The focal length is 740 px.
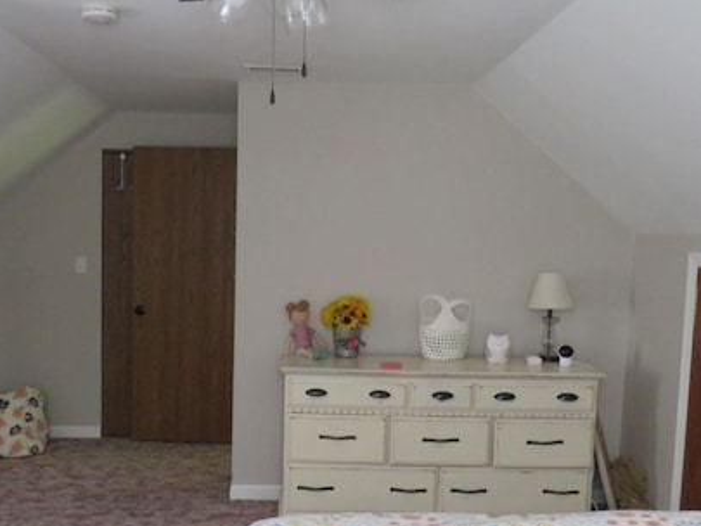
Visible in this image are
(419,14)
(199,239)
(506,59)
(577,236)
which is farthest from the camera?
(199,239)

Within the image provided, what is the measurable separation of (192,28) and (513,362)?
2229 millimetres

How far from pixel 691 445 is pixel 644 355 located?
0.62m

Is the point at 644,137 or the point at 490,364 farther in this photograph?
the point at 490,364

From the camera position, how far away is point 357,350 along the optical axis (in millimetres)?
3765

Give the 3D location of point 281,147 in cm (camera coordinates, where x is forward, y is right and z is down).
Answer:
(388, -37, -60)

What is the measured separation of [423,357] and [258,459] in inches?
41.4

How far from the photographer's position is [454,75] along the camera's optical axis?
3727 mm

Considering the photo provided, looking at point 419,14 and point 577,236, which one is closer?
point 419,14

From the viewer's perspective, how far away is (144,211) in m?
4.88

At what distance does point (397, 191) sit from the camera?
3953 millimetres

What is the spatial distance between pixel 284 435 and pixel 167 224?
2.02 metres

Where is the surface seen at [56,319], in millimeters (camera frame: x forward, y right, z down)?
(5004, -2048, 391)

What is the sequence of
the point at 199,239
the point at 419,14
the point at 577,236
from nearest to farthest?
the point at 419,14 → the point at 577,236 → the point at 199,239

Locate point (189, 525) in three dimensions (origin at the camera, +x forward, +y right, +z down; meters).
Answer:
(3.55, -0.80, 1.30)

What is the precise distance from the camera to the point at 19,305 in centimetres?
498

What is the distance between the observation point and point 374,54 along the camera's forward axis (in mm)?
3330

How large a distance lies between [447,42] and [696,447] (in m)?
2.06

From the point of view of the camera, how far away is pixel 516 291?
158 inches

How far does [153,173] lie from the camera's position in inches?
192

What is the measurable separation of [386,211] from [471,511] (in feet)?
5.14

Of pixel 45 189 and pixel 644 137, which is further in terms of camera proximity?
pixel 45 189

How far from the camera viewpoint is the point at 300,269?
392cm
